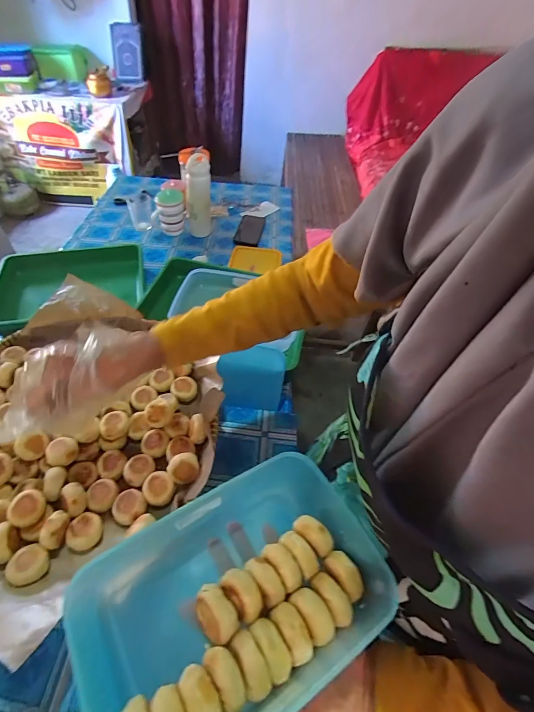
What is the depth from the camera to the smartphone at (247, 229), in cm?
109.6
